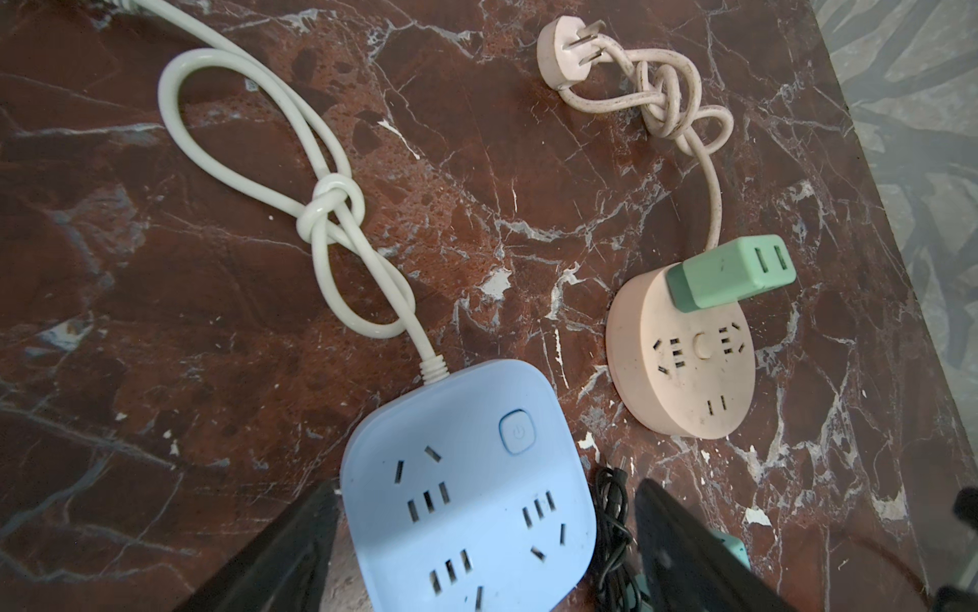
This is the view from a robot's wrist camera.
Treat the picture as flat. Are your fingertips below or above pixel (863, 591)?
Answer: above
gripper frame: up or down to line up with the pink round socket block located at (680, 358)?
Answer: down
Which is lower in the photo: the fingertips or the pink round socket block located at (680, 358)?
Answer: the fingertips
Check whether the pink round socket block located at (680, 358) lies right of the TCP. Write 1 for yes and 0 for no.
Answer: 1
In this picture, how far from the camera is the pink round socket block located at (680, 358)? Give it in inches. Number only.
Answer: 8
